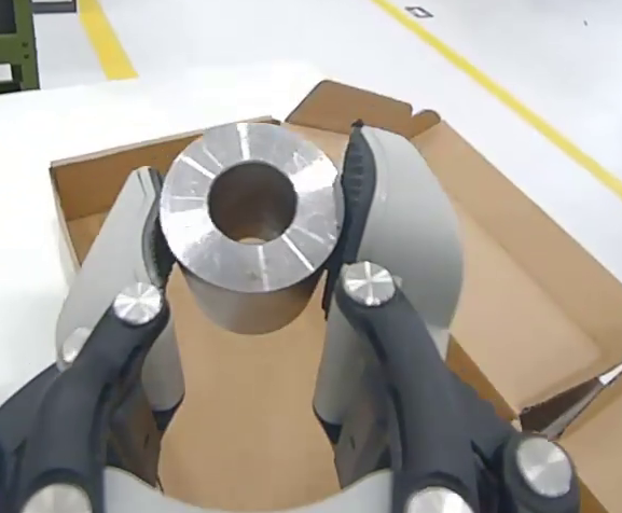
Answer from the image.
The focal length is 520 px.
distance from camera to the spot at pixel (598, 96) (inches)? 84.1
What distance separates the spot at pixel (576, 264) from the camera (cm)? 52.4
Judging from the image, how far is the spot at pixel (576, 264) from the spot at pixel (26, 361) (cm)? 49.1
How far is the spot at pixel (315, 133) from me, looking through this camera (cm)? 49.3
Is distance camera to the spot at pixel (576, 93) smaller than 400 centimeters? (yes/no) yes
